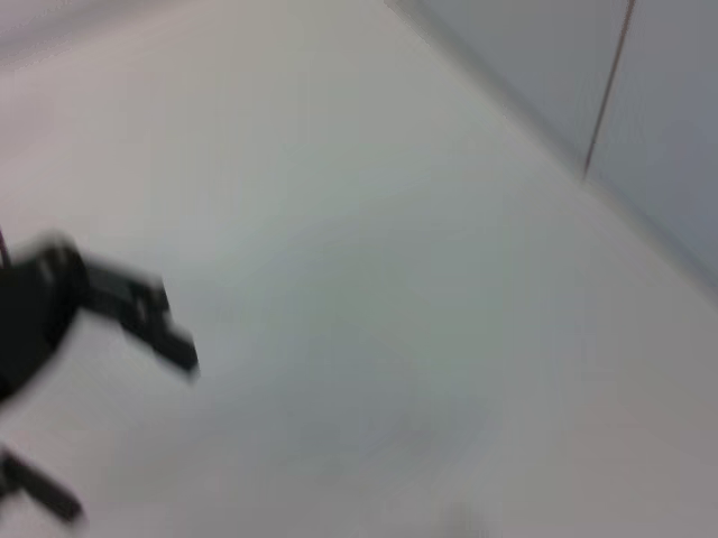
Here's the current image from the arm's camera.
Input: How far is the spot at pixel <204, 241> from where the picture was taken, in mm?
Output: The depth is 518 mm.
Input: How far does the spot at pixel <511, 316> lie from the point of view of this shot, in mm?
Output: 460 mm, roughly.
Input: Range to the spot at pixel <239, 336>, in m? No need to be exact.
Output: 0.46 m from the camera.
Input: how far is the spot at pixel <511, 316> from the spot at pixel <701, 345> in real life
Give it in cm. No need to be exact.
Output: 12 cm
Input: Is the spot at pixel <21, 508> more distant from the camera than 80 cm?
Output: no
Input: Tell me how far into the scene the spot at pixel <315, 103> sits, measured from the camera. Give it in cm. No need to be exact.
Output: It's roughly 61 cm from the lens.
